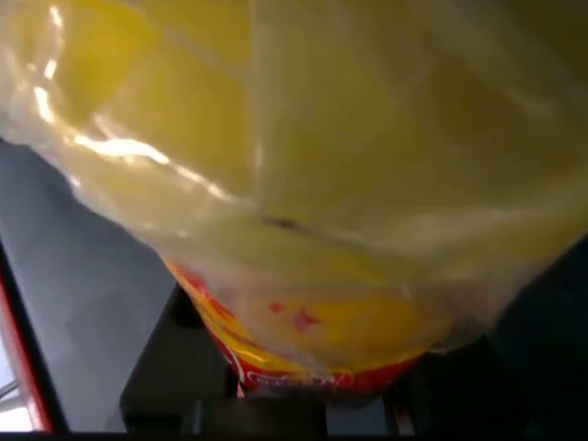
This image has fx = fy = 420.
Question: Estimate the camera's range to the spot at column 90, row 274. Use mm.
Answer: 258 mm

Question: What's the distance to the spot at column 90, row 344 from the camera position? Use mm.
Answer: 241 mm

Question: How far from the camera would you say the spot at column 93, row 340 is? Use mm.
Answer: 242 mm

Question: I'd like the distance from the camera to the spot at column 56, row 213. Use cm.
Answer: 28.1 cm

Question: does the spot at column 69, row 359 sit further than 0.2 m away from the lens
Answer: Yes

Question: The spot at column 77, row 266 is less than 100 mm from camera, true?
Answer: No

